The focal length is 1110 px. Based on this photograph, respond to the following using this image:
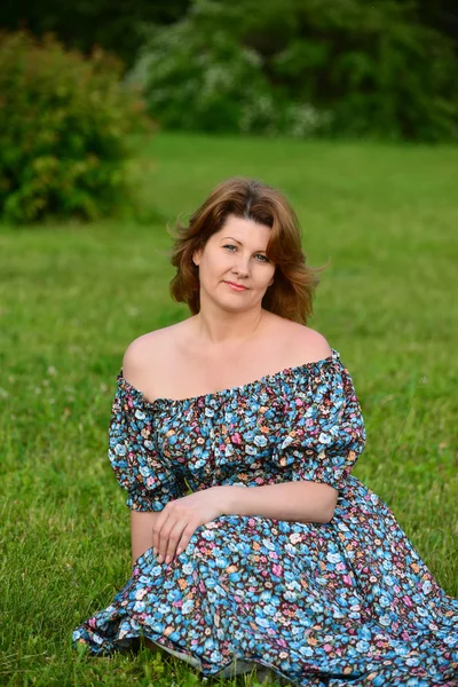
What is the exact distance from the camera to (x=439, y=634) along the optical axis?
10.0ft

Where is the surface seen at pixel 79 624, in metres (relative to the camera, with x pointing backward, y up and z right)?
(-3.30, -0.83, -0.44)

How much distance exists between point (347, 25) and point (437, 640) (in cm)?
2534

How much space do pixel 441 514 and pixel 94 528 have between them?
136 centimetres

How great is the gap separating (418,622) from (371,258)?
25.1 feet

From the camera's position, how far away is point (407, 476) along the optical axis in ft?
15.6

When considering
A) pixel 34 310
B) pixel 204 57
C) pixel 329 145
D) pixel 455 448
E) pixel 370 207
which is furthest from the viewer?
pixel 204 57

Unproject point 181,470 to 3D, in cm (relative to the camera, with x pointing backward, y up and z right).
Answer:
(-334, -38, -14)

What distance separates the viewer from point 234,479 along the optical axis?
3283 mm

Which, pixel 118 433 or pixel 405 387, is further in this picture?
pixel 405 387

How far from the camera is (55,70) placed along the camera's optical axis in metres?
11.5

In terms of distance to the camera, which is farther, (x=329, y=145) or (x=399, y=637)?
(x=329, y=145)

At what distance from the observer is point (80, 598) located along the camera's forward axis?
11.4 ft

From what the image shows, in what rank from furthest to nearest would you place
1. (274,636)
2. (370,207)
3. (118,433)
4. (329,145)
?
(329,145), (370,207), (118,433), (274,636)

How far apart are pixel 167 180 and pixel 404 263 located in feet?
20.7

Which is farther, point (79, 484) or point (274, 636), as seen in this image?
point (79, 484)

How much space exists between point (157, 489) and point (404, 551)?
763 millimetres

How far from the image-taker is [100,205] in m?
12.3

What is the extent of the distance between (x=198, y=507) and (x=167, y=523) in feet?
0.33

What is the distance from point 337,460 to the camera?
319 cm

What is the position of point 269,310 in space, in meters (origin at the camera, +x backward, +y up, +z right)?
(-3.57, 0.10, 0.13)

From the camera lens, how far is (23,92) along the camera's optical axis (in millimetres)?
11469

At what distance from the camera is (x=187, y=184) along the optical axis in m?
15.4
